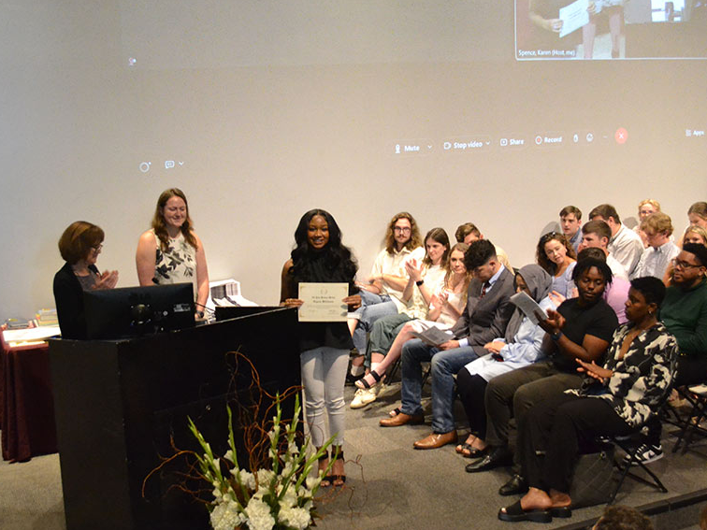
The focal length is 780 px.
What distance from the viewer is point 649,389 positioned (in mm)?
3658

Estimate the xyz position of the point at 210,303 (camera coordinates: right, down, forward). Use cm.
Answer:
(-104, 28, 573)

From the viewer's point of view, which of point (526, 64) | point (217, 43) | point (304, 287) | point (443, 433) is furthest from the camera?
point (526, 64)

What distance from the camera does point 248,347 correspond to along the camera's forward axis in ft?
11.0

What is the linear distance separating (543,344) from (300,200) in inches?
104

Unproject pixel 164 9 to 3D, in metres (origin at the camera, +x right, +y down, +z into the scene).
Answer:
(-1.39, -1.88, 5.77)

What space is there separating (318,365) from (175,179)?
249 cm

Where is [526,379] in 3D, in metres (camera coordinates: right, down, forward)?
(0.95, 0.63, 4.26)

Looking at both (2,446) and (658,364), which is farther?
(2,446)

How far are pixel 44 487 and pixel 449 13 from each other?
4883 mm

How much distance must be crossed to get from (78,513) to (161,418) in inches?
28.5

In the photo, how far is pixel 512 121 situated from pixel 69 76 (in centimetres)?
381

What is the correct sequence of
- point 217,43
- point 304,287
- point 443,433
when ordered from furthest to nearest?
point 217,43 > point 443,433 > point 304,287

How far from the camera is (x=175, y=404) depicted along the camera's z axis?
3.11 m

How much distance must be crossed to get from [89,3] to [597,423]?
4.39 meters

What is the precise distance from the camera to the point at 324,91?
6362mm

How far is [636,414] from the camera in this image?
3648mm

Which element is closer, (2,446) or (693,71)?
(2,446)

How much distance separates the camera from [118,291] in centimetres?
307

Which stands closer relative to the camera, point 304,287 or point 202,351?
point 202,351

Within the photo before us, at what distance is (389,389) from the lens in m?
5.97

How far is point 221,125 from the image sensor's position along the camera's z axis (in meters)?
6.03

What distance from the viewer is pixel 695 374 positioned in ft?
14.3
